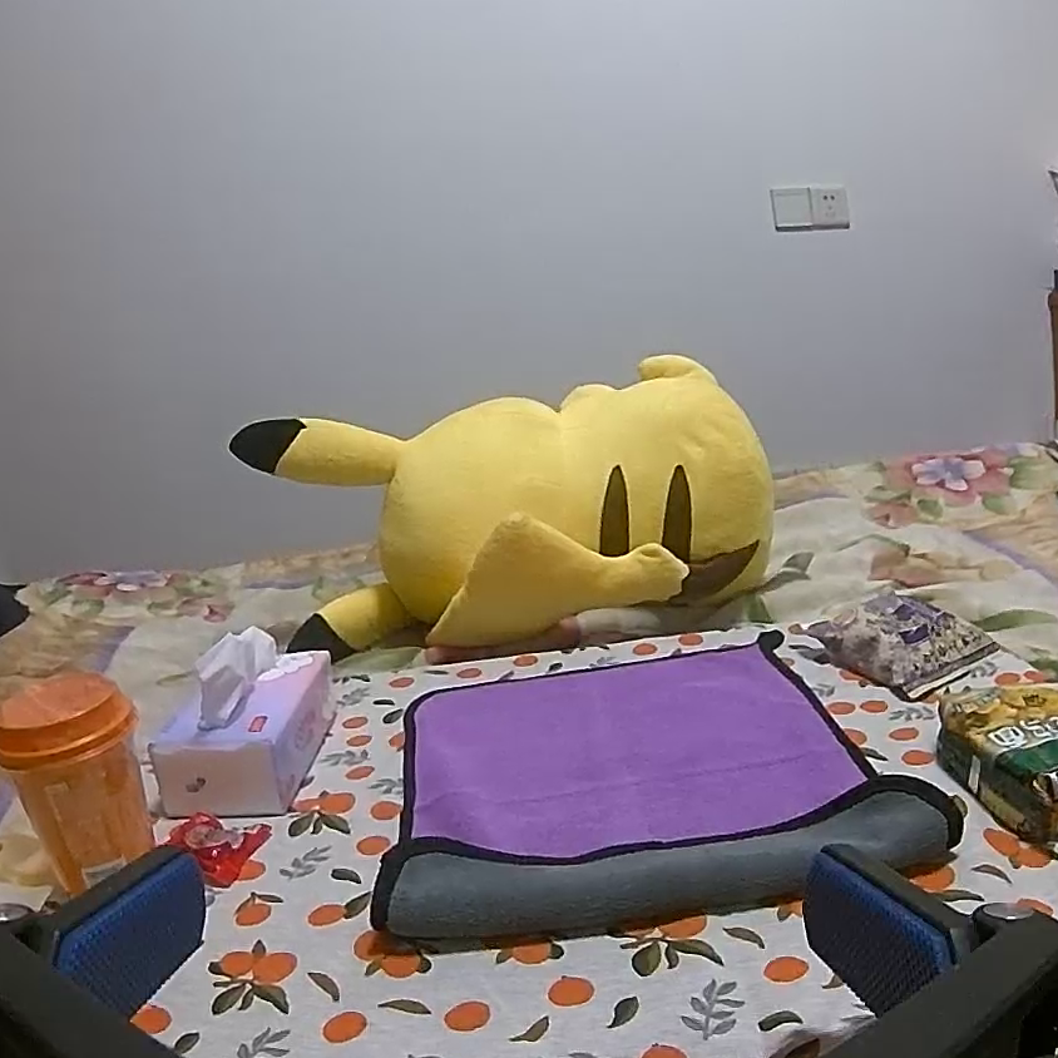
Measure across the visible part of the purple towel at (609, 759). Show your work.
Physical size ≈ 29.7 cm
Endpoints: (406, 794), (832, 721)
Size in the image = √((832 − 406)² + (794 − 721)²) = 432 px
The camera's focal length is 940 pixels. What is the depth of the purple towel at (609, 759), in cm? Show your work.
Distance from the camera = focal length × physical size / size in the image = 940 × 29.7 / 432 = 64.6 cm
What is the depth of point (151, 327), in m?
1.85
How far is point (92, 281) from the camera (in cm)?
180.2
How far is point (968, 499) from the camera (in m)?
1.12
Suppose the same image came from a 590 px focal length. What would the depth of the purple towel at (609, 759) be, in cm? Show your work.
Distance from the camera = focal length × physical size / size in the image = 590 × 29.7 / 432 = 40.6 cm
